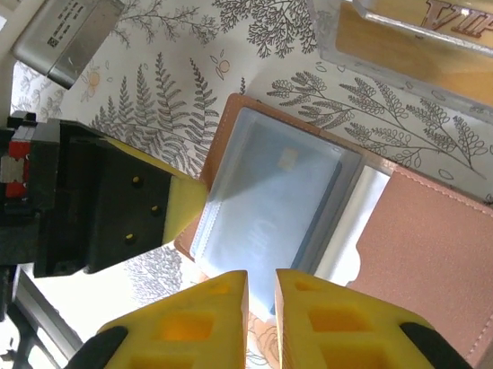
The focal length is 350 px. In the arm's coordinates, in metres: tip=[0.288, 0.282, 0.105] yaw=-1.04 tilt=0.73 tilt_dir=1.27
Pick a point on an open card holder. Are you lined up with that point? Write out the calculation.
Open card holder: pixel (417, 244)
Where the gripper would land if it went straight down: (349, 240)
Offset right in the picture ≈ 0.029 m
Offset up in the picture ≈ 0.000 m
Picture right, in the arm's axes = (cos(yaw), sin(yaw)) = (cos(-1.04), sin(-1.04)) = (0.506, -0.862)
Picture up, in the arm's axes = (-sin(yaw), cos(yaw)) = (0.862, 0.506)
Move = offset right × picture right + offset up × picture up = 0.029 × (0.506, -0.862) + 0.000 × (0.862, 0.506) = (0.015, -0.025) m
New position = tip + move = (0.288, 0.282) + (0.015, -0.025) = (0.303, 0.257) m
Length of the move = √(0.015² + (-0.025)²) = 0.029 m
Lined up (within 0.02 m)? 0.029 ≥ 0.02, so no
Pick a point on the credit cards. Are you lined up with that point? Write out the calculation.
Credit cards: pixel (273, 185)
Where the gripper would land if it went straight down: (349, 240)
Offset right in the picture ≈ -0.037 m
Offset up in the picture ≈ 0.025 m
Picture right, in the arm's axes = (cos(yaw), sin(yaw)) = (cos(-1.04), sin(-1.04)) = (0.506, -0.862)
Picture up, in the arm's axes = (-sin(yaw), cos(yaw)) = (0.862, 0.506)
Move = offset right × picture right + offset up × picture up = -0.037 × (0.506, -0.862) + 0.025 × (0.862, 0.506) = (0.003, 0.045) m
New position = tip + move = (0.288, 0.282) + (0.003, 0.045) = (0.291, 0.327) m
Length of the move = √(0.003² + 0.045²) = 0.045 m
Lined up (within 0.02 m)? 0.045 ≥ 0.02, so no
